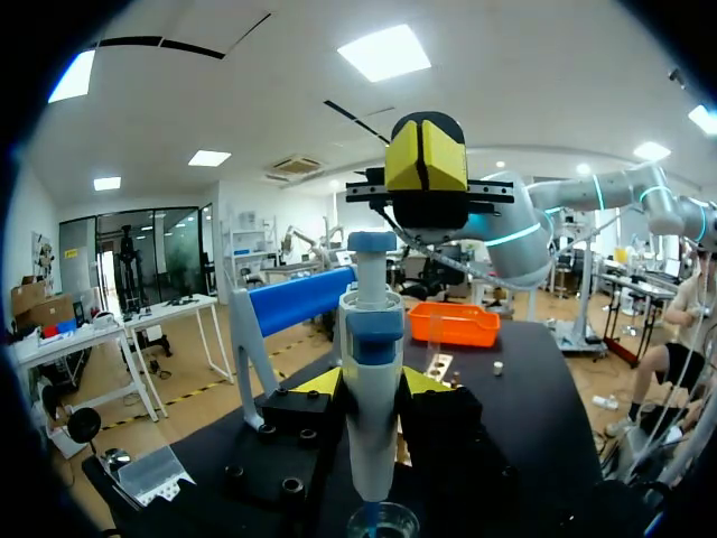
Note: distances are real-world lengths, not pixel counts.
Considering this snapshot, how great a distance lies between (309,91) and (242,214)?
3282 mm

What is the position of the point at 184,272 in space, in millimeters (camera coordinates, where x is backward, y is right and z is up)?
(-4356, -4388, 178)

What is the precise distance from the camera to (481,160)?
3.64m

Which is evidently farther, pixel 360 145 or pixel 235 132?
pixel 360 145

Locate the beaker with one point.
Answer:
(382, 522)

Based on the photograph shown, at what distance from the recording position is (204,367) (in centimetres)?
184.2

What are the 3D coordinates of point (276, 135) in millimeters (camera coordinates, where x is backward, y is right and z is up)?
(-2597, -1273, 1966)

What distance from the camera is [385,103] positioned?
210.6 centimetres

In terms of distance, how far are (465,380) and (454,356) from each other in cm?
12.6

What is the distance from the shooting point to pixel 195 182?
141.30 inches

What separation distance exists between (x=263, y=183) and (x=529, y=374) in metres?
5.69

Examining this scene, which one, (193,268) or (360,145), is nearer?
(360,145)

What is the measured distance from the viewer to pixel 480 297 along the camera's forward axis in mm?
1932

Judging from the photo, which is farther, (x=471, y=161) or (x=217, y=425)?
(x=471, y=161)

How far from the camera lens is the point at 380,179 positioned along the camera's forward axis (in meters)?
0.17

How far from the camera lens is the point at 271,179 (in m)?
4.58

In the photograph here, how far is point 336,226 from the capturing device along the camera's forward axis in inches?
149.72

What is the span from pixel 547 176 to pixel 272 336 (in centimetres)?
612.1

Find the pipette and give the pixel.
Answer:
(371, 371)
